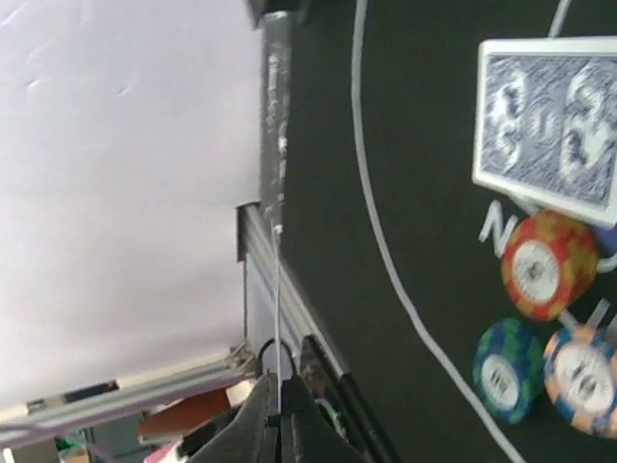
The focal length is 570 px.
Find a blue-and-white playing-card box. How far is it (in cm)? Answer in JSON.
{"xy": [561, 100], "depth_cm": 21.7}
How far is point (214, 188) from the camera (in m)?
0.677
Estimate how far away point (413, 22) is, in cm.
29.7
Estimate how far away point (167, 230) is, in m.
0.698
